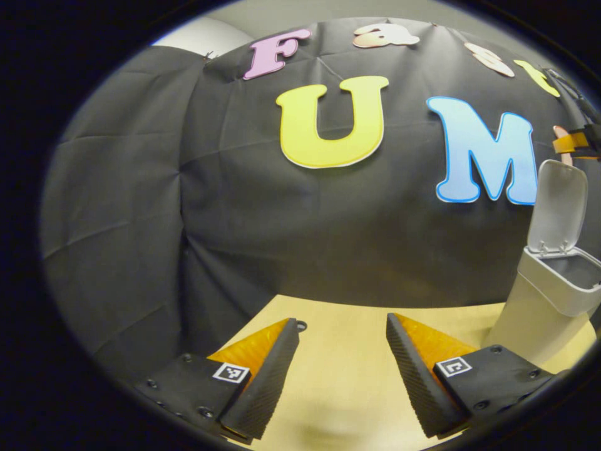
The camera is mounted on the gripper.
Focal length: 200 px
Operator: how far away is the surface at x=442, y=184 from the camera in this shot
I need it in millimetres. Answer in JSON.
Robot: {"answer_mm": 385}
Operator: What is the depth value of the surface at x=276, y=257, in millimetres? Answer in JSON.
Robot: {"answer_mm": 656}
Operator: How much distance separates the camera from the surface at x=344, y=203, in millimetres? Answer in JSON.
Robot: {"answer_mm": 517}
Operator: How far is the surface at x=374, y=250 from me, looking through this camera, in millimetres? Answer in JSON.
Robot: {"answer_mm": 517}
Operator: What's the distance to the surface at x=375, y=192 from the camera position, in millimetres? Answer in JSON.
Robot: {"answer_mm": 476}
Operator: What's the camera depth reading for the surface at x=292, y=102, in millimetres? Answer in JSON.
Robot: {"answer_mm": 536}
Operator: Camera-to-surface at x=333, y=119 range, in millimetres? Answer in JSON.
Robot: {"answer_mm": 502}
